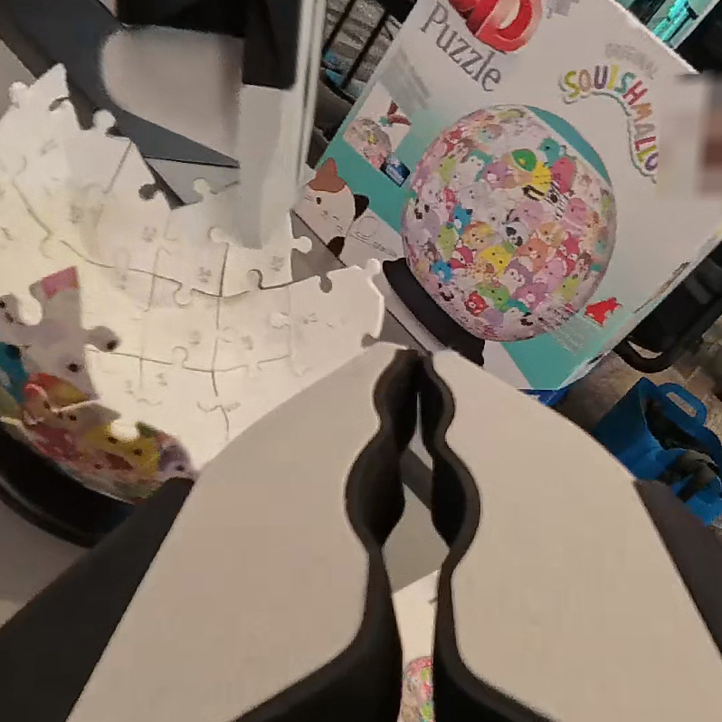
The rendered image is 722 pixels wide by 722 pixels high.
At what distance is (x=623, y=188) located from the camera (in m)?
0.348

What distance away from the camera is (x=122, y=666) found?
0.070 m

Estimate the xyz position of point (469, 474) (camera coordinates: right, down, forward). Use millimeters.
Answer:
(15, 15, 94)

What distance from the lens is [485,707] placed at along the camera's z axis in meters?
0.065

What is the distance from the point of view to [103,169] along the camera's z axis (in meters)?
0.241

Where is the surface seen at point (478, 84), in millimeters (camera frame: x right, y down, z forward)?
(63, -138, 379)

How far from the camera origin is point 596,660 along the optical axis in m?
0.068

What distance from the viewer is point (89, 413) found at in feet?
0.512

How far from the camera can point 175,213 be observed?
0.261 meters

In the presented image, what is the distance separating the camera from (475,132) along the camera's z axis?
0.384 metres

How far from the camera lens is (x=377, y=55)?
156.37 inches
